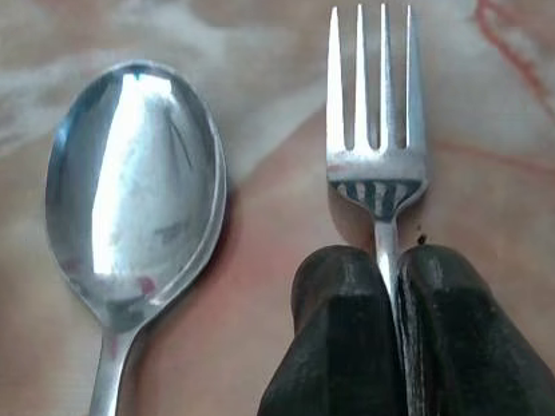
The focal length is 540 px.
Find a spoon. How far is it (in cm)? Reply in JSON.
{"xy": [137, 189], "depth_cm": 10.5}
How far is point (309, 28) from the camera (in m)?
0.148
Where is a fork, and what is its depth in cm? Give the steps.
Position in the image: (384, 175)
Edge pixels: (326, 161), (425, 161)
Apparent size = 425 − 326 = 99 px
Real size ≈ 2.3 cm
Distance from the camera = focal length × real size / apparent size = 540 × 2.3 / 99 = 12.5 cm
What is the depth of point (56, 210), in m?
0.107
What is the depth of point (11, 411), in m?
0.102
